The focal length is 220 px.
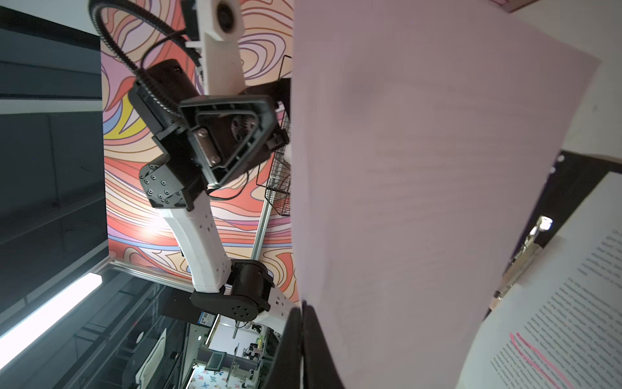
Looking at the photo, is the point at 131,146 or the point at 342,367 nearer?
the point at 342,367

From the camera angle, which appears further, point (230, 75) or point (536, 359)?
point (536, 359)

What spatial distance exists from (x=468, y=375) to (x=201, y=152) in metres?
0.437

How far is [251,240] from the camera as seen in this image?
79.6 cm

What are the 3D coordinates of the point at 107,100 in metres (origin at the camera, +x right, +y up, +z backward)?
(-0.579, 0.266, -0.657)

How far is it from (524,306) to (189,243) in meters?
0.458

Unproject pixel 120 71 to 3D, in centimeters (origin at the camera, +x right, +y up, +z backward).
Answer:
(-51.8, 33.4, -63.0)

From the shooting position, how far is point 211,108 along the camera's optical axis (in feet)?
0.522

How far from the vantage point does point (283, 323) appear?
0.436m

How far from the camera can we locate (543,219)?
0.267 metres

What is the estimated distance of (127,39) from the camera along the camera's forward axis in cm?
60.4

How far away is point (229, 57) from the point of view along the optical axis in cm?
20.8

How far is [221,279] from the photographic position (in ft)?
1.294

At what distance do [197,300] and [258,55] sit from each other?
58.4 centimetres

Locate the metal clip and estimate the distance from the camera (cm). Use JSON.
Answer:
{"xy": [525, 256], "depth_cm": 27.6}

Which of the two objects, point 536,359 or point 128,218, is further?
point 128,218

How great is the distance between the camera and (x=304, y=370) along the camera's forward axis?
0.065 meters
